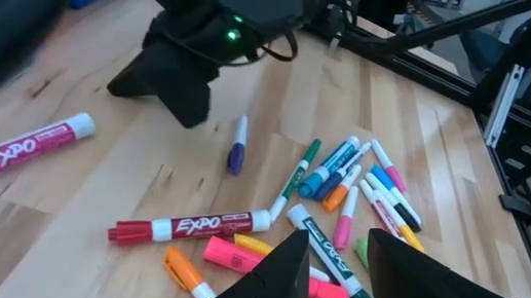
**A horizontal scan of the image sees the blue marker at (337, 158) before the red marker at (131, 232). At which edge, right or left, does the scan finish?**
Left

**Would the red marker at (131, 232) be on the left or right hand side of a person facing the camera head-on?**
Right

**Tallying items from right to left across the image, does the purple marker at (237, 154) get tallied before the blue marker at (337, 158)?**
No

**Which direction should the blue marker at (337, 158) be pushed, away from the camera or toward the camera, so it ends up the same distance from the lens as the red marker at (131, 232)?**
Toward the camera

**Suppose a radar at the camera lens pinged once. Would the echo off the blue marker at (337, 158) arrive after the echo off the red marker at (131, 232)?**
Yes

